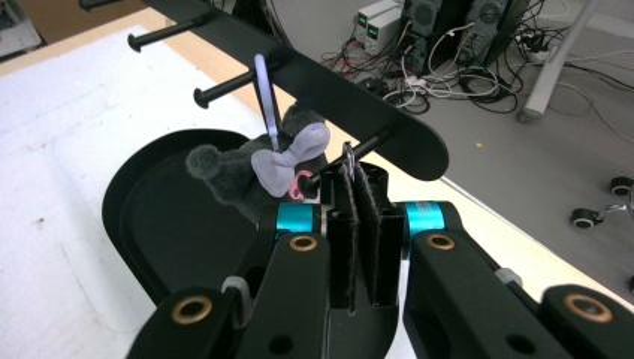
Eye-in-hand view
Along the optical axis, the surface at column 102, row 157 is offset behind the surface at column 141, row 293 by 3.7in.
The silver keychain clip near column 347, row 159 lies at roughly 4.2in from the camera.
Of the surface at column 36, row 47 and the surface at column 554, row 186, the one farther from the camera is the surface at column 36, row 47.
The distance from the camera to the surface at column 220, row 87 is 5.4in.
